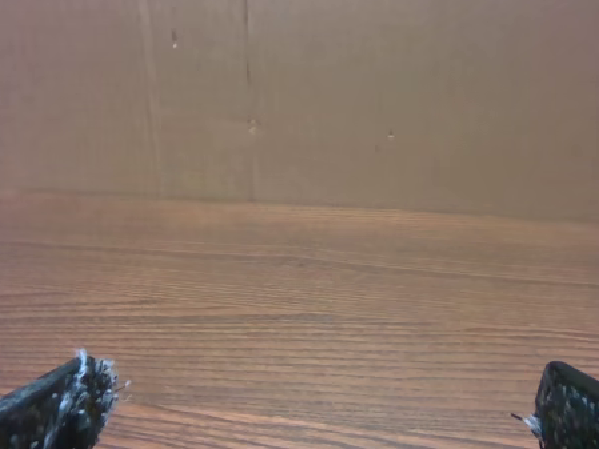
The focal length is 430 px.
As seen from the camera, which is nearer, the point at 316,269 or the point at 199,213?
the point at 316,269

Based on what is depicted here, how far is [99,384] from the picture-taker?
0.095 m

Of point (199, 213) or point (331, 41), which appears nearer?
point (331, 41)

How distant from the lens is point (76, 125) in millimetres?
658

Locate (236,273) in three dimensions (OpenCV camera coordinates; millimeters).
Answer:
(-67, 53, 474)

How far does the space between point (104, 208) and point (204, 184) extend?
0.467 ft

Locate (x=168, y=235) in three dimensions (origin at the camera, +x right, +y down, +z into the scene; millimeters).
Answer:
(-164, 13, 557)

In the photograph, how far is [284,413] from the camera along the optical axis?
1.008 ft

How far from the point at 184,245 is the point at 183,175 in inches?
6.50

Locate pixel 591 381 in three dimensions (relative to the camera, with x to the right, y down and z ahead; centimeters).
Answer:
(5.6, 3.0, 7.8)

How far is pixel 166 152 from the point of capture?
0.650 m

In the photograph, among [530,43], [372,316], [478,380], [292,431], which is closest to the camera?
[292,431]

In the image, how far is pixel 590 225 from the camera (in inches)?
22.50

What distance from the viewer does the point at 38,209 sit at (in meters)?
0.628

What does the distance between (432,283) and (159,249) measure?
316mm

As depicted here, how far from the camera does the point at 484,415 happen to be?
0.301 meters

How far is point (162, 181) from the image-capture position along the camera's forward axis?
67.0 cm

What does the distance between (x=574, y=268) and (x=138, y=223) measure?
543 millimetres

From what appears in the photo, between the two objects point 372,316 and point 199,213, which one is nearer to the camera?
point 372,316

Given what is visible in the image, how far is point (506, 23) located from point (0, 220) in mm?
697

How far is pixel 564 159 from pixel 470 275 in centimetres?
24.5

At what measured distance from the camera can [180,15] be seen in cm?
57.4

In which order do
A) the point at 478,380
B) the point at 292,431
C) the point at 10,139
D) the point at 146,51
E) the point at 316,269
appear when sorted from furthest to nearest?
1. the point at 10,139
2. the point at 146,51
3. the point at 316,269
4. the point at 478,380
5. the point at 292,431
